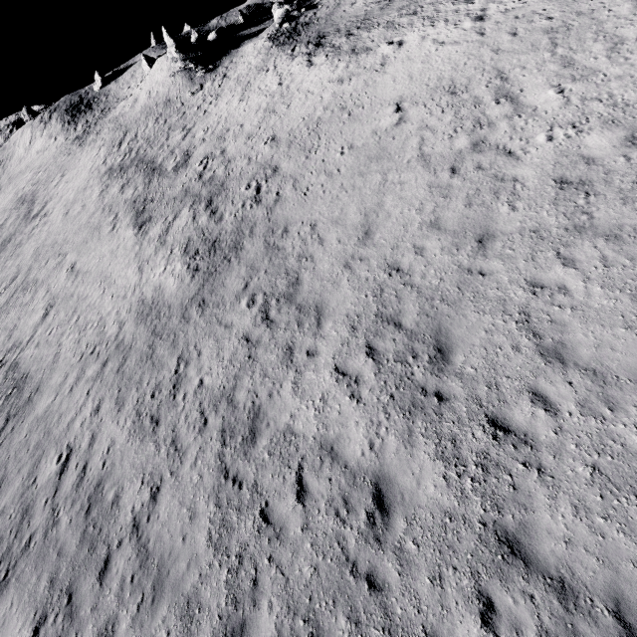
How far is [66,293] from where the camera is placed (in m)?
20.5

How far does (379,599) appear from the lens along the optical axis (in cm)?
601

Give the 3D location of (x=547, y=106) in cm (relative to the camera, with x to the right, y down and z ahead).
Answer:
(868, -801, 1205)

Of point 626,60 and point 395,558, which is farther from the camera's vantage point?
point 626,60

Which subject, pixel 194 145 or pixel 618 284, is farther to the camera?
pixel 194 145

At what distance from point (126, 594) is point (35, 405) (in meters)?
11.0

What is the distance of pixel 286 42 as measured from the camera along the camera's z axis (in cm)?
3244

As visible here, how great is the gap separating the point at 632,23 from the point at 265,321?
1810cm

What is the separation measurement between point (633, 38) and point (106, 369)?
80.6 feet

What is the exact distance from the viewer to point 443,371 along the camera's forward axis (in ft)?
27.1

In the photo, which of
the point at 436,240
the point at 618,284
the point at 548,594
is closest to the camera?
the point at 548,594

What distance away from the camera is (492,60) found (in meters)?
15.1

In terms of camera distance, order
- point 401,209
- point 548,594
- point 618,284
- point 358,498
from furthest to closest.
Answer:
point 401,209, point 618,284, point 358,498, point 548,594

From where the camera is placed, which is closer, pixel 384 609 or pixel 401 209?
pixel 384 609

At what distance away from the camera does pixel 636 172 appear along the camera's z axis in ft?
30.2

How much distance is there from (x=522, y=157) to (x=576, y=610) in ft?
41.1

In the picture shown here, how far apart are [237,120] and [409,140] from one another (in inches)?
655

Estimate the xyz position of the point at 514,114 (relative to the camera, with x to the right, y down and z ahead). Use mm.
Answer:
(7748, -8063, 12617)

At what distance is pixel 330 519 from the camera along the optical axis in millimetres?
7164

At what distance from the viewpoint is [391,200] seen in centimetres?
1290

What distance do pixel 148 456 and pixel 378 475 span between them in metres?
7.44

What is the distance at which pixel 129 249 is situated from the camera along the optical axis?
20062 millimetres

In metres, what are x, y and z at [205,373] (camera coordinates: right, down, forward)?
(-4.08, 2.00, 11.51)
